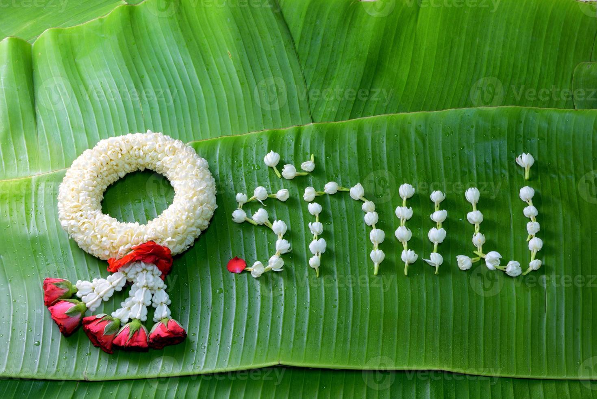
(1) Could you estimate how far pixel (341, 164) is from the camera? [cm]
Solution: 60.5
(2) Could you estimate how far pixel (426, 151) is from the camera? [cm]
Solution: 59.9
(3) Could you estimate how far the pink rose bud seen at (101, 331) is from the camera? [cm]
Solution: 54.6
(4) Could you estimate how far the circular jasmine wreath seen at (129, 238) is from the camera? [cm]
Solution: 56.0
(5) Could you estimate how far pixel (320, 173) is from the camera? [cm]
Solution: 60.5
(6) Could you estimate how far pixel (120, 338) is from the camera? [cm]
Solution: 54.7
